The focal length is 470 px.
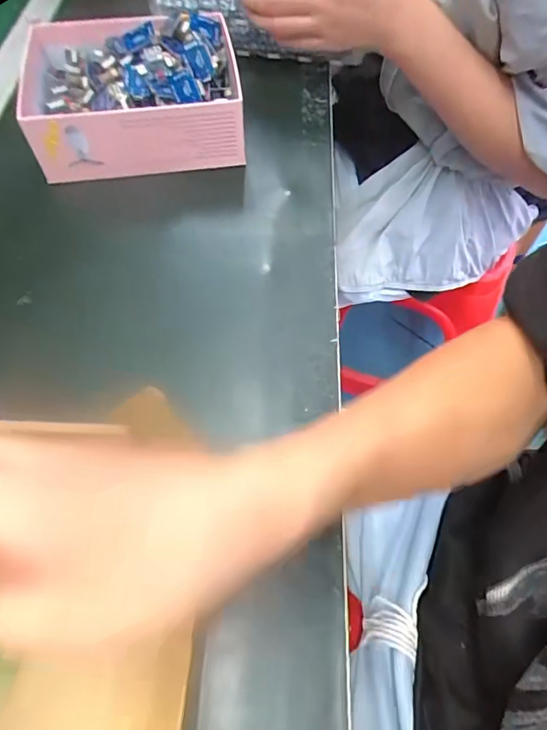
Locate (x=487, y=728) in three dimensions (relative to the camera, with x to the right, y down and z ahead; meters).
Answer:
(0.133, 0.225, 0.290)

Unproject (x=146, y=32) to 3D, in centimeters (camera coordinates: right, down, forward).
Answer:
(-10.6, -27.9, 39.3)

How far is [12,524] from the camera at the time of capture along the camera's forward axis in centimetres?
16.0

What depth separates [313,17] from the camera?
394 millimetres

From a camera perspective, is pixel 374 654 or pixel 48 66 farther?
pixel 48 66

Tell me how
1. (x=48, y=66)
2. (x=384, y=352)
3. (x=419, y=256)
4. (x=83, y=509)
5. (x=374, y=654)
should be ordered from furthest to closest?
1. (x=384, y=352)
2. (x=419, y=256)
3. (x=48, y=66)
4. (x=374, y=654)
5. (x=83, y=509)

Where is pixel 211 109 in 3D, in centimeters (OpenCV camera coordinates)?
(-4.6, -19.2, 35.1)

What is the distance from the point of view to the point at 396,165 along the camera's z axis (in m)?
0.583

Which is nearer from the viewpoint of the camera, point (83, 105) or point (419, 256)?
point (83, 105)

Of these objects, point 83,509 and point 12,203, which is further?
point 12,203

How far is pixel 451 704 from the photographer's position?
312 mm

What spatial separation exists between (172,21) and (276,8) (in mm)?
89

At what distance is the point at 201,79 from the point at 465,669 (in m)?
0.486

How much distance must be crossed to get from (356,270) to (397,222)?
0.077 meters

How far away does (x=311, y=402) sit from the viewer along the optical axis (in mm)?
301

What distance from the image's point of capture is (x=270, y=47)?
46.5cm

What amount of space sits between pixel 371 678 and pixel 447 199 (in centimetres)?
50.9

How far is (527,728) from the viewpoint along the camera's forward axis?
230 millimetres

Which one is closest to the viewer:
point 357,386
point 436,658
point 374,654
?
point 436,658

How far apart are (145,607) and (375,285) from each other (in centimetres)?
51.3

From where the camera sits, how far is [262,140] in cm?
41.3

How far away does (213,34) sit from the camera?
0.420 meters

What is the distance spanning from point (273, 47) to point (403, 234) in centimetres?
25.5
